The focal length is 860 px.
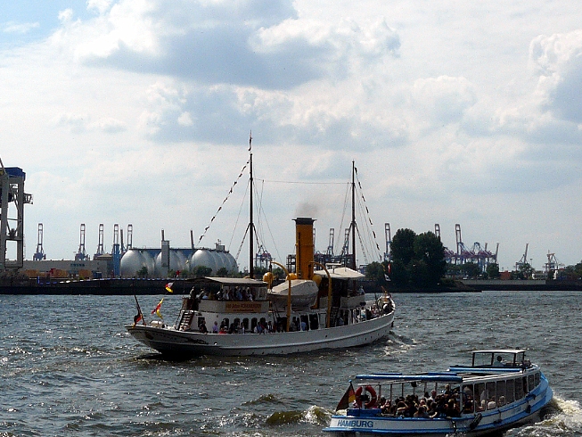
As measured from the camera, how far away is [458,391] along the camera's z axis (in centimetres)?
2879

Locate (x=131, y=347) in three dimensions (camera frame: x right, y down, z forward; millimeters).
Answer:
(-10492, 8478, 56850)

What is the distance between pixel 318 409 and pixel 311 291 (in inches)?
826

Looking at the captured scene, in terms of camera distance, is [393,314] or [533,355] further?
[393,314]

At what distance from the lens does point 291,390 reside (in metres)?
38.6

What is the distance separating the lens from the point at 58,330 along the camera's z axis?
7283 centimetres

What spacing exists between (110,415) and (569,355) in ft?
109

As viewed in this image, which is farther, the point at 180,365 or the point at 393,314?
the point at 393,314

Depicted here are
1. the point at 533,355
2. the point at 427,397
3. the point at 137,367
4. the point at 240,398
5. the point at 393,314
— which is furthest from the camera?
the point at 393,314

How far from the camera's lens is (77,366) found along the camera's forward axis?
46653mm

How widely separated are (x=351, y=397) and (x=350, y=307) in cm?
3230

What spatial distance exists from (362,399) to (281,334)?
75.1 feet

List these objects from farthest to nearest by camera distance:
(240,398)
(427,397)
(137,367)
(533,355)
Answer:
1. (533,355)
2. (137,367)
3. (240,398)
4. (427,397)

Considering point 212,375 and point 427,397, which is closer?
point 427,397

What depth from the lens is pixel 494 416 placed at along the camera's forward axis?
1144 inches

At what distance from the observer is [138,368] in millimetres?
45325

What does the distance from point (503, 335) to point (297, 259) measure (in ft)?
69.2

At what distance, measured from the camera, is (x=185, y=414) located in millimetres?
32964

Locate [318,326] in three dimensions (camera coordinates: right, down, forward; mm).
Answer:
(1785, 6999, 55686)

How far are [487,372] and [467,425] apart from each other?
4.37 m

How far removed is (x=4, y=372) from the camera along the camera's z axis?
44.4 m

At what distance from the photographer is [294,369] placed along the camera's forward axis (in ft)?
149

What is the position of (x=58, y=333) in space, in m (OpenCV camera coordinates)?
(-18.49, 9.19, 68.82)
